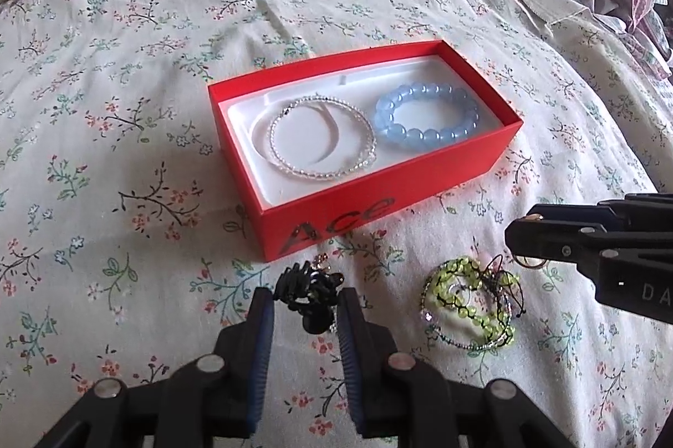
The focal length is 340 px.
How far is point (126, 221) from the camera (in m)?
0.187
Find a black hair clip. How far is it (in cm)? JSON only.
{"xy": [306, 288], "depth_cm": 12.0}
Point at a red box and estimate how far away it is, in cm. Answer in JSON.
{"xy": [291, 226], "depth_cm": 16.3}
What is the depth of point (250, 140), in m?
0.184
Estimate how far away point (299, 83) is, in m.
0.202
